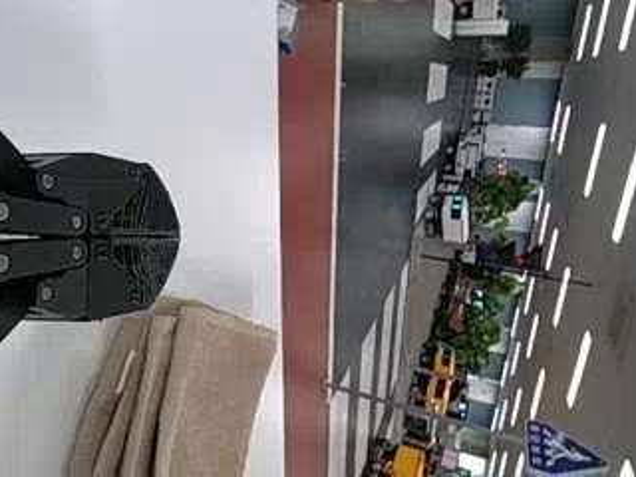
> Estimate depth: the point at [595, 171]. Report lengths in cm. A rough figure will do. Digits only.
725
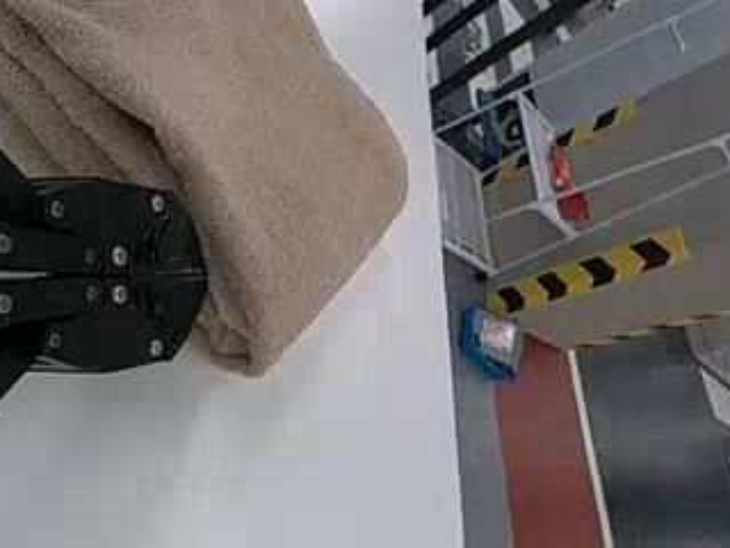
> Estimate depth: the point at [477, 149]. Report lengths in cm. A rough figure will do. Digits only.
254
